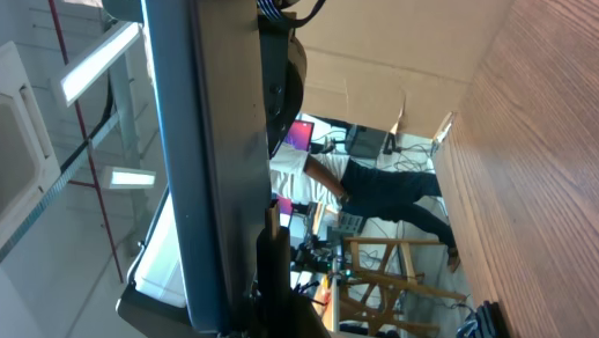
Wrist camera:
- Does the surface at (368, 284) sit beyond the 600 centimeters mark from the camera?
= No
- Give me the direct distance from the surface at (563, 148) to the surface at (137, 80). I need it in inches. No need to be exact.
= 179
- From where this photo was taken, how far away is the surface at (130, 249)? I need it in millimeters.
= 4999
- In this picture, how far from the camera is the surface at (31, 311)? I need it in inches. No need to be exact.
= 133
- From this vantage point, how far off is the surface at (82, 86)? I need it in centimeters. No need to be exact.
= 267
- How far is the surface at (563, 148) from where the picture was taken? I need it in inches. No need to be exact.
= 19
